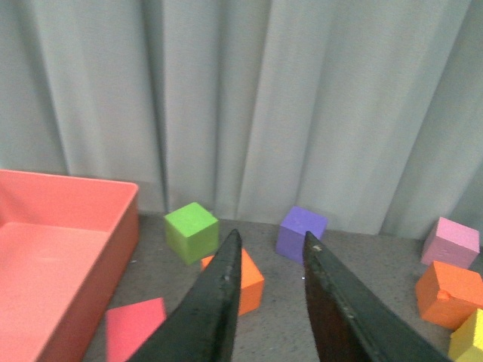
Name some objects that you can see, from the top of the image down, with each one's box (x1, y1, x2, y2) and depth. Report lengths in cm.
salmon plastic bin: [0, 170, 138, 361]; 48.0 cm
green cube: [165, 202, 219, 265]; 43.9 cm
purple cube: [276, 206, 328, 265]; 47.2 cm
pink cube: [421, 217, 480, 268]; 45.9 cm
orange cube: [201, 249, 264, 315]; 37.3 cm
orange cube: [415, 261, 483, 330]; 38.0 cm
pink cube: [106, 298, 166, 362]; 31.2 cm

